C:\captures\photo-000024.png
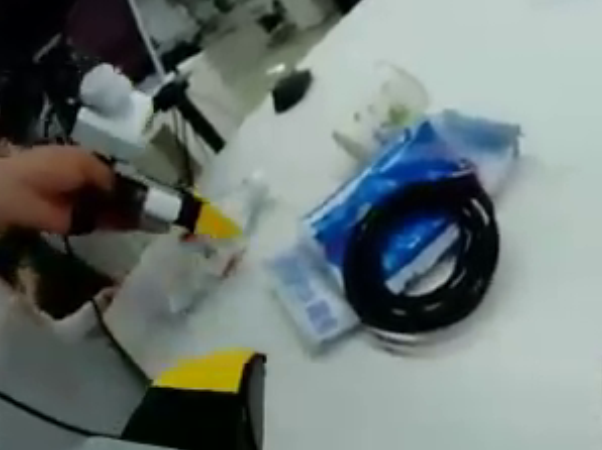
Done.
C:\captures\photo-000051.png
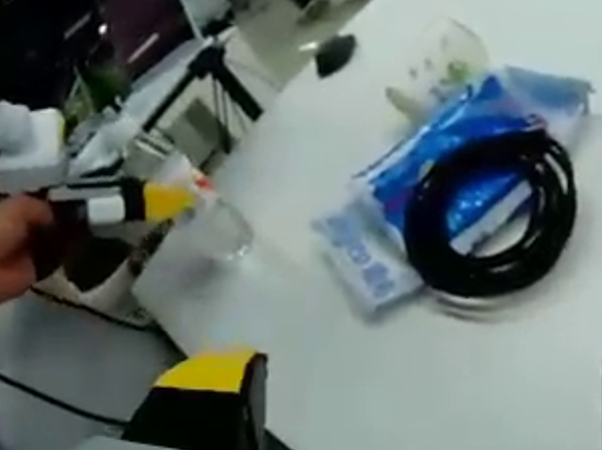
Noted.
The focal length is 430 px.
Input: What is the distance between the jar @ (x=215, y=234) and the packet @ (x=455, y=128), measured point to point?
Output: That's roughly 24cm.
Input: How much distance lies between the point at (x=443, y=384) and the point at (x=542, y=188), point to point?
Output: ~13cm
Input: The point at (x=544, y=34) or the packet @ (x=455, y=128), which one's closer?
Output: Closer: the packet @ (x=455, y=128)
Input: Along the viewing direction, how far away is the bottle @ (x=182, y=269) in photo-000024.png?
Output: 52cm.
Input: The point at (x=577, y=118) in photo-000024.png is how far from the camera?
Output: The point at (x=577, y=118) in photo-000024.png sits about 27cm away.
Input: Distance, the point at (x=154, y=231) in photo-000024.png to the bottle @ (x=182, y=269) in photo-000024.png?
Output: Just about 14cm.
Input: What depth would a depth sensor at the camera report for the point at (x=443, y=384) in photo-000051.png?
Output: Maybe 21cm.
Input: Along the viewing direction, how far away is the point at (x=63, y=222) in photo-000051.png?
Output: About 33cm.
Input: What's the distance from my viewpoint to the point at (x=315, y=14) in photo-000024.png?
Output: It's 365cm away.
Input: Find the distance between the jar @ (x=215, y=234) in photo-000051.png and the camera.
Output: Depth: 40cm.
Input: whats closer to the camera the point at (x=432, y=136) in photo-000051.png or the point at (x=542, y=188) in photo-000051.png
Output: I'd say the point at (x=542, y=188) in photo-000051.png.
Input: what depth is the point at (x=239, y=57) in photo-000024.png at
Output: The camera is 441cm from the point at (x=239, y=57) in photo-000024.png.
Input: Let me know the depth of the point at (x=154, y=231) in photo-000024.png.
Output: Maybe 39cm.
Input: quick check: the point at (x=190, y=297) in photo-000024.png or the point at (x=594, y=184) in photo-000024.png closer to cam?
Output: Pretty sure it's the point at (x=594, y=184) in photo-000024.png.
